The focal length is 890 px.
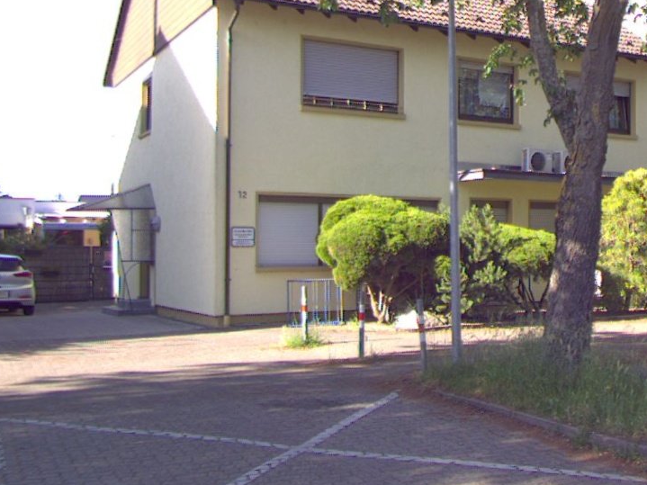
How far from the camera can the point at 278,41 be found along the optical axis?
17477 mm

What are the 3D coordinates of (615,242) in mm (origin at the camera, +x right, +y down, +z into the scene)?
(6481, 0, 18955)

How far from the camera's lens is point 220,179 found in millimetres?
17020

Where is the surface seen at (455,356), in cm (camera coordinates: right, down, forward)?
(151, 126, 1002)

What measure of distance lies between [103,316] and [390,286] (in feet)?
18.3

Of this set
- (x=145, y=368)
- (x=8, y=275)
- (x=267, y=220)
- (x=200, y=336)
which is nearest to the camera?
(x=145, y=368)

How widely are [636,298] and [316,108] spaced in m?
7.87

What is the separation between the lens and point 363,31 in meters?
18.2

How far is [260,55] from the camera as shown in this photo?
682 inches

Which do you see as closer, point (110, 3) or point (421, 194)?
point (421, 194)

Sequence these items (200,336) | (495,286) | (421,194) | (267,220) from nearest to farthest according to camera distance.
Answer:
(200,336) → (495,286) → (267,220) → (421,194)

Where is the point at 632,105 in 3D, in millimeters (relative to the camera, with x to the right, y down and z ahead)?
(7669, -3292, 21157)

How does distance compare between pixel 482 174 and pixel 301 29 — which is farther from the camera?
pixel 482 174

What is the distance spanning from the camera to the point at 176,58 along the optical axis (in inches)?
750

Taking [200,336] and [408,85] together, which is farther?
[408,85]

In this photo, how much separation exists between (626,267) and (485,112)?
184 inches

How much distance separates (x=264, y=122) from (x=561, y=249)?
9.49m

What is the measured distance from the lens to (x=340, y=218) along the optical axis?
51.7 feet

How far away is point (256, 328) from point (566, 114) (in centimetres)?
741

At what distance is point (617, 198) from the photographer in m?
17.7

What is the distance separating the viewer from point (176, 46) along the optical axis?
19.1m

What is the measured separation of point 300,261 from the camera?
692 inches

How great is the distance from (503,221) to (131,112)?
1017 cm
